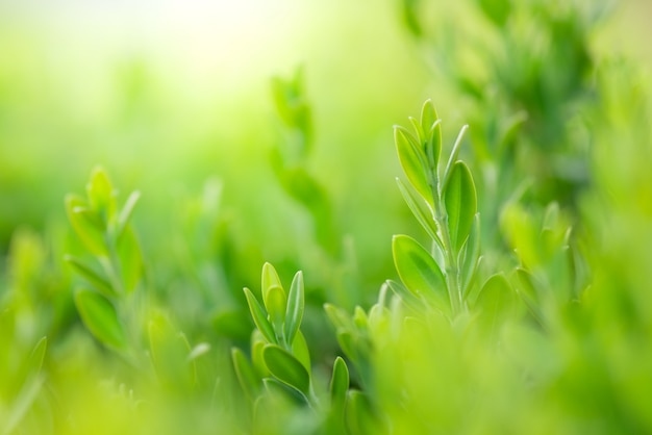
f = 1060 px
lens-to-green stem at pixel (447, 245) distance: 22.4 cm.
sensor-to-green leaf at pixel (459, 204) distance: 22.7 cm.
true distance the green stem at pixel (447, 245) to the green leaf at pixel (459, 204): 1.0 cm.
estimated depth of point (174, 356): 22.7 cm.
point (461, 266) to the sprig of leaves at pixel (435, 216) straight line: 1.5 cm.
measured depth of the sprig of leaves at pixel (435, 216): 22.4 cm.
